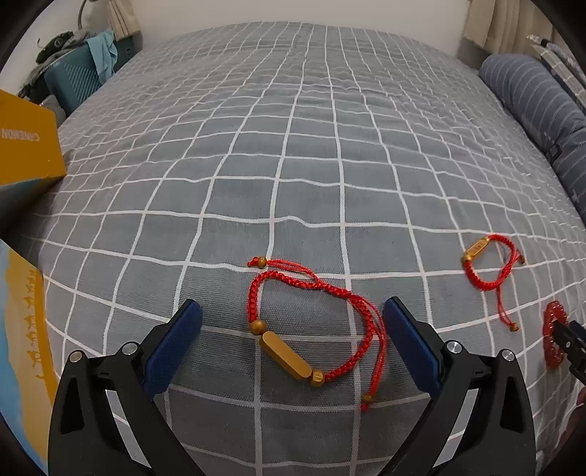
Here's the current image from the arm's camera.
> Hey, which is nearer the camera, the spot at pixel (338, 335) or the spot at pixel (159, 106)? Answer in a sentence.
That would be the spot at pixel (338, 335).
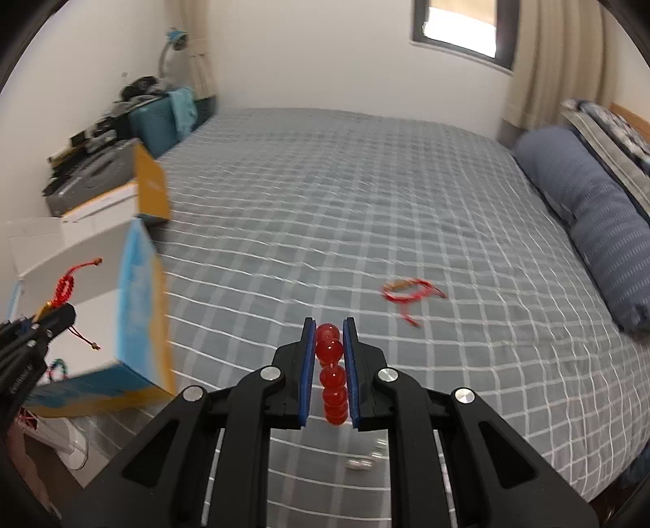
> Hey, which is nearer the camera, the spot at pixel (173, 154) or the spot at pixel (331, 192)? Answer in a sentence.
That would be the spot at pixel (331, 192).
